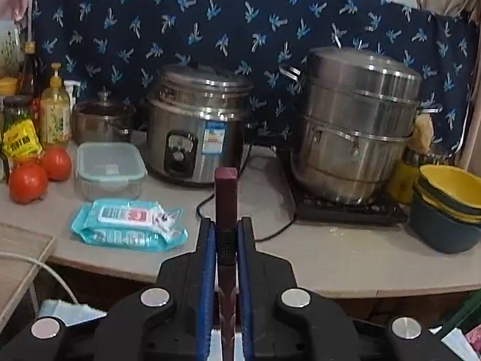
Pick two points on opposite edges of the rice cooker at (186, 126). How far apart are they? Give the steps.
True size ≈ 22.1 cm
Edge pixels: (148, 122), (244, 132)
Apparent size = √((244 - 148)² + (132 - 122)²) = 97 px
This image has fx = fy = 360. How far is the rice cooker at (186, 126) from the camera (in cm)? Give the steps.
Depth = focal length · true size / apparent size = 360 · 22.1 / 97 = 82.0 cm
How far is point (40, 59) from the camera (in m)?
1.011
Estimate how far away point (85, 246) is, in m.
0.557
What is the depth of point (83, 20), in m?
0.987
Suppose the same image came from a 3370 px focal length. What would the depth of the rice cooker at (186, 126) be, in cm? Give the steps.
Depth = focal length · true size / apparent size = 3370 · 22.1 / 97 = 767.8 cm
